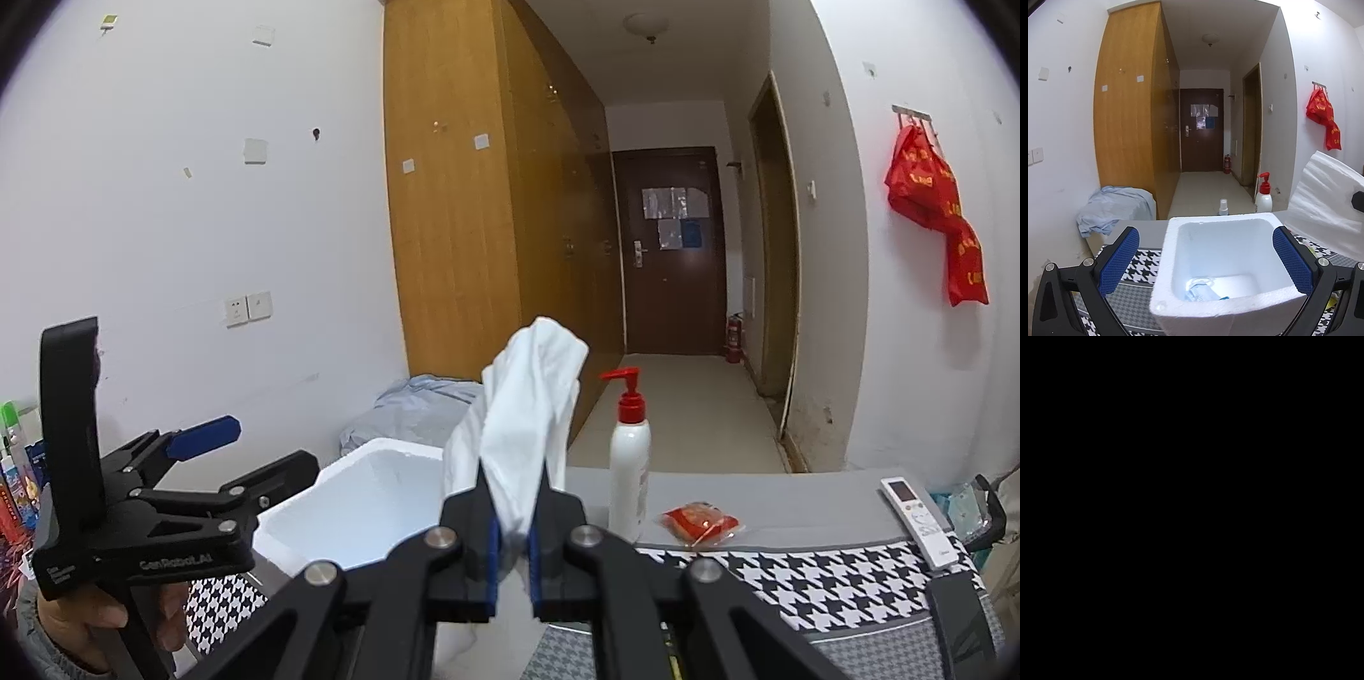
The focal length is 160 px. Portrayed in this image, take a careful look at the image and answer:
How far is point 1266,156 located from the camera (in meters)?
1.894

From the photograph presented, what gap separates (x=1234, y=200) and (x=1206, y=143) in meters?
1.868

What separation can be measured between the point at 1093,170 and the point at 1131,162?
0.395m

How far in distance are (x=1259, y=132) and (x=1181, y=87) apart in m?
2.333

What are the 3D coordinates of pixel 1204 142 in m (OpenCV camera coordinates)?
(0.210, -0.617, 3.845)

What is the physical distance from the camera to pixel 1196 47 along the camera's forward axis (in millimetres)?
2303

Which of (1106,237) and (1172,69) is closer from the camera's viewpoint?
(1106,237)

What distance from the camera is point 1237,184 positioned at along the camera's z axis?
119.40 inches

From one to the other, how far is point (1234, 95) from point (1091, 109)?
2.858 meters

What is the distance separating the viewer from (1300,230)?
14.3cm

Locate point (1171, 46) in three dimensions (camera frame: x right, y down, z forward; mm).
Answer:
(-417, -1942, 2027)

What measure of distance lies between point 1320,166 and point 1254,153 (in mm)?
2704

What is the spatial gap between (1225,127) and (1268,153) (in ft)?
6.909

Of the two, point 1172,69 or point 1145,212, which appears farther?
point 1172,69

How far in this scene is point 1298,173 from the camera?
1.284 m

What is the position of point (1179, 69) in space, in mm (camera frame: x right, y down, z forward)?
(-426, -2384, 3353)

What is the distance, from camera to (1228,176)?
11.526 ft

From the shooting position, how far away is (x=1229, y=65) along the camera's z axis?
3.060 meters

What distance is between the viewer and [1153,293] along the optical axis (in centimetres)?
11.4

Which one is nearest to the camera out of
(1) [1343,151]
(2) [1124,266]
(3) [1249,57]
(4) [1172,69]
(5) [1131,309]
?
(2) [1124,266]

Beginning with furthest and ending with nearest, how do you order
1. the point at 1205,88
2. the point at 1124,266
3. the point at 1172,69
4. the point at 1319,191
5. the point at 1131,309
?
the point at 1205,88 > the point at 1172,69 > the point at 1131,309 > the point at 1319,191 > the point at 1124,266

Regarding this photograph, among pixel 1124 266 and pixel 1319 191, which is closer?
pixel 1124 266

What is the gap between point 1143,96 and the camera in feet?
4.035
